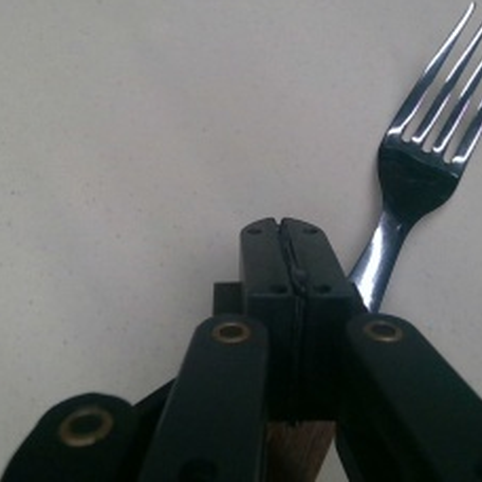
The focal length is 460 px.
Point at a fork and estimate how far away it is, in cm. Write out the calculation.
Position in the image: (421, 163)
Opposite edges: (383, 138), (459, 175)
Apparent size = √((459 - 383)² + (175 - 138)²) = 85 px
Actual size ≈ 2.4 cm
Depth = focal length × actual size / apparent size = 460 × 2.4 / 85 = 13.0 cm
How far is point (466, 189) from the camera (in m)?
0.130
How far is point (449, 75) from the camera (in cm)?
14.6
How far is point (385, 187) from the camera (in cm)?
12.7
